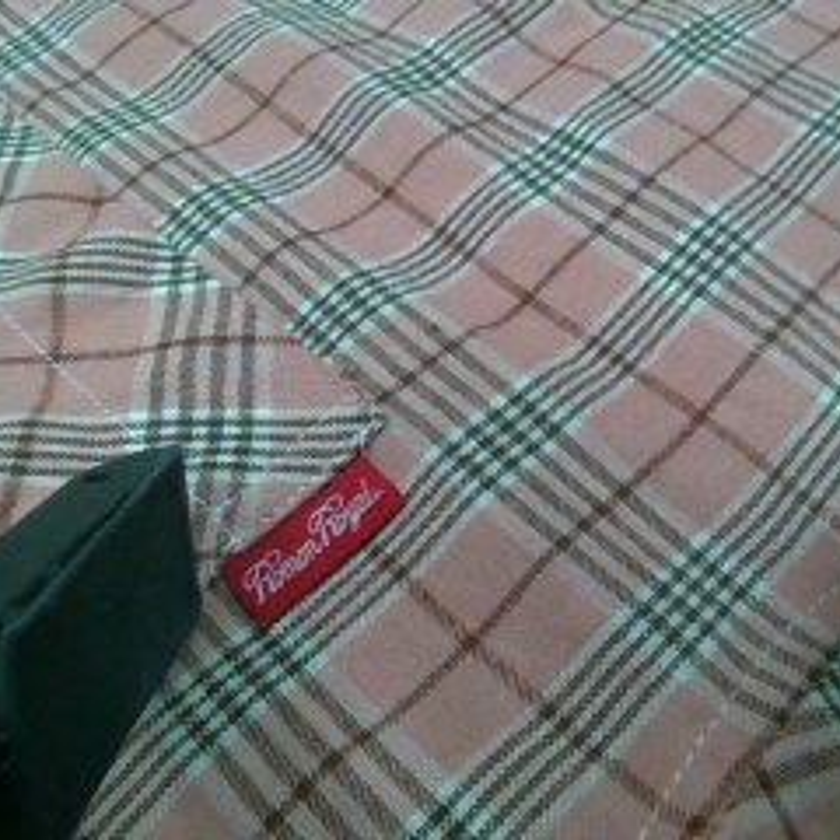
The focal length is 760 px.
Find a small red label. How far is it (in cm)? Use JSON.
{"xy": [313, 537], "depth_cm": 9.8}
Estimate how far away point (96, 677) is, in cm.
6.3
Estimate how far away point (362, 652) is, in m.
0.092
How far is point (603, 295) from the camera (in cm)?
11.7
